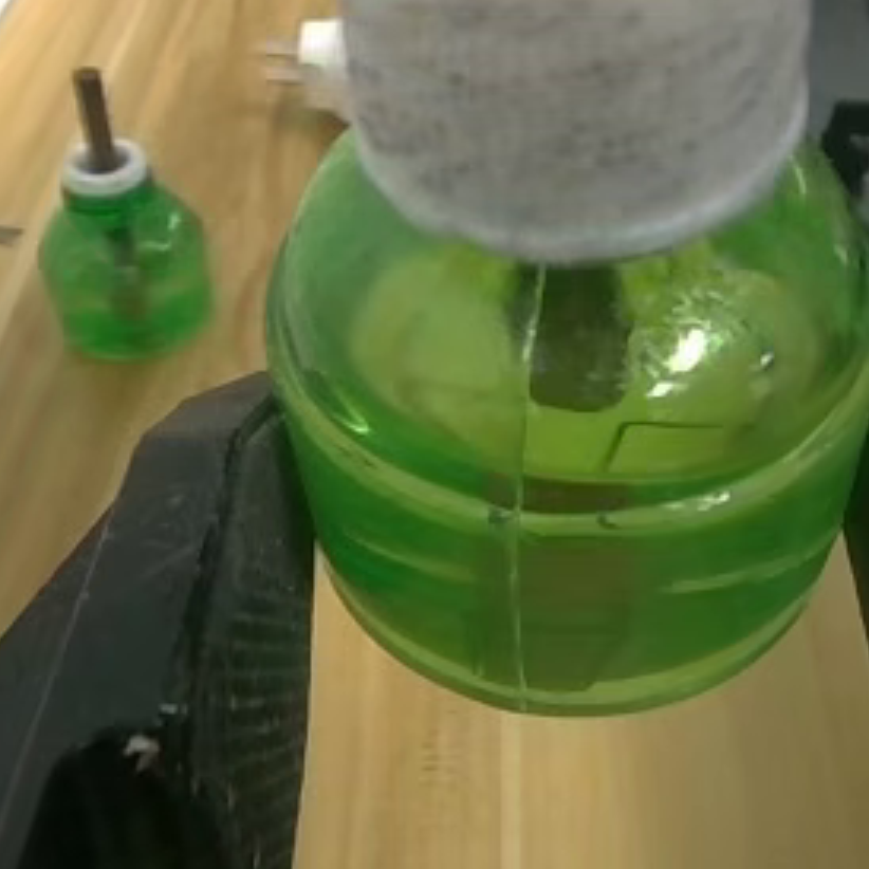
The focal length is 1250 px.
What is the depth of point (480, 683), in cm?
9.0
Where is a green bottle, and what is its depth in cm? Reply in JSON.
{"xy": [578, 477], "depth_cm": 7.3}
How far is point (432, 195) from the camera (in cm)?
6.8
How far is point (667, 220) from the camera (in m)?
0.07
